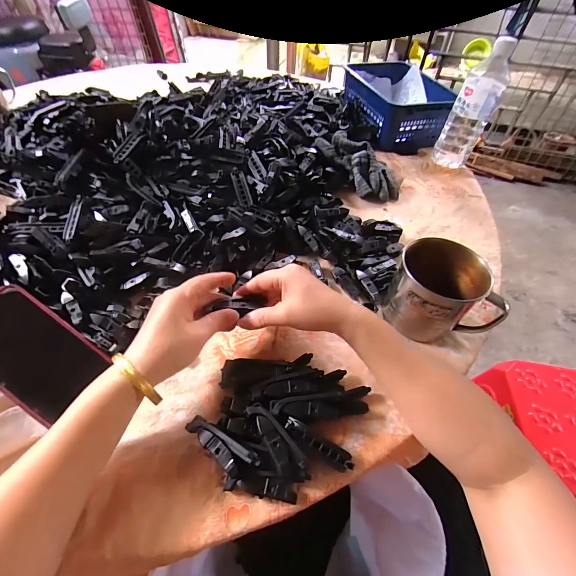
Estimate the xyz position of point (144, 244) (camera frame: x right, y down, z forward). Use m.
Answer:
(-0.186, -0.056, 0.398)

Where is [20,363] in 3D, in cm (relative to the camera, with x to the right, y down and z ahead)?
(-31.5, 8.9, 36.2)

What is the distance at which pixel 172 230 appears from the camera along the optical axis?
0.41 meters

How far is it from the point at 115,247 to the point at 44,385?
7.57 inches

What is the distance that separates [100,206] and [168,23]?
6.498 feet

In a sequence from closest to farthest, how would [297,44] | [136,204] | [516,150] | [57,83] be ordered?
[136,204], [57,83], [516,150], [297,44]

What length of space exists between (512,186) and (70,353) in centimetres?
174.1

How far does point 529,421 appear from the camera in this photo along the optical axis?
0.61m

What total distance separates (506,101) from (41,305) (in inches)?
72.00

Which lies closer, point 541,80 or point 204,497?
point 204,497

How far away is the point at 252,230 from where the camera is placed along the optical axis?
418 mm

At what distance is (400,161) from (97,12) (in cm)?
201.4

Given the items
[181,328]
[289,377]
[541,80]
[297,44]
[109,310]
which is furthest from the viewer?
[297,44]

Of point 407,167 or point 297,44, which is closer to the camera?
point 407,167

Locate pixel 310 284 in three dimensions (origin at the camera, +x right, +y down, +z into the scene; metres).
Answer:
(0.022, -0.003, 0.299)

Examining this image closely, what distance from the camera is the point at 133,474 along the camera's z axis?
0.896 feet

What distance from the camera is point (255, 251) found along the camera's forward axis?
0.42 m

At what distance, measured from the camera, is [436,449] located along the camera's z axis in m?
0.30

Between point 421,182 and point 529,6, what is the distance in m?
1.28

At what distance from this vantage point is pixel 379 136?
61.2cm

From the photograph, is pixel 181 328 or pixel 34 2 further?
pixel 34 2

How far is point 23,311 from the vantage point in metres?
0.37

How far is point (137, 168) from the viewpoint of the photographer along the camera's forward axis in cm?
46.4
